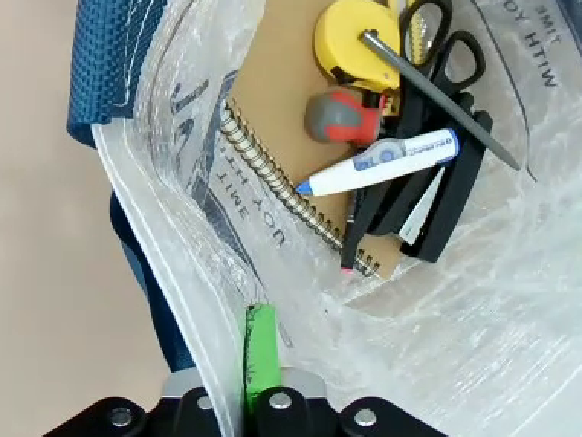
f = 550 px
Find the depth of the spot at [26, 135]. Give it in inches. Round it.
around 13 in
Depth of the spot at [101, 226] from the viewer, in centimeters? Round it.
around 36 cm
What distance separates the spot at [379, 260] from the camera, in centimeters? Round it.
around 38 cm
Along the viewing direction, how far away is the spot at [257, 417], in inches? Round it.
around 4 in
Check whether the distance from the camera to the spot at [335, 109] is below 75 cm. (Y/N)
Y
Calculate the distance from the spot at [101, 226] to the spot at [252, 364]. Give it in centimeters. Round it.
around 27 cm
